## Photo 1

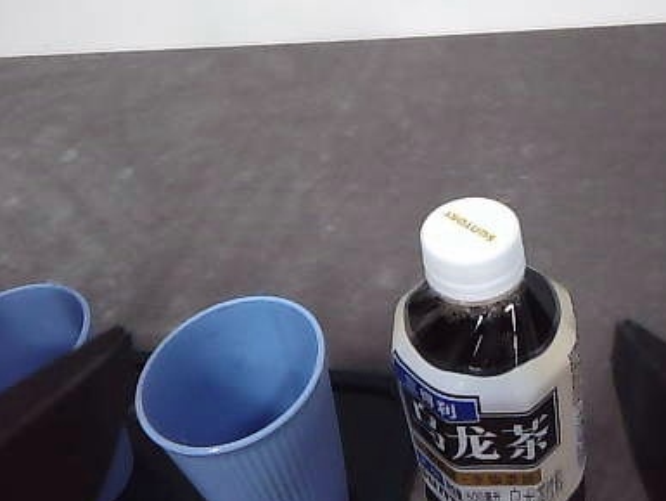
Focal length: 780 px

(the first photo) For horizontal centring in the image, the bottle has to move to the left.
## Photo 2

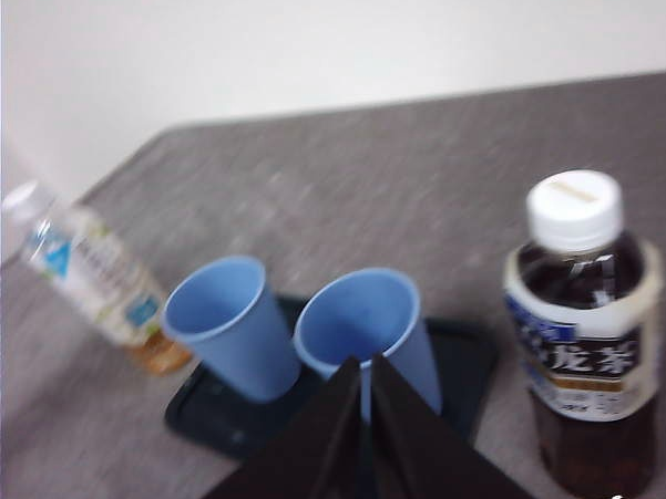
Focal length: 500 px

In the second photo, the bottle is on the right.
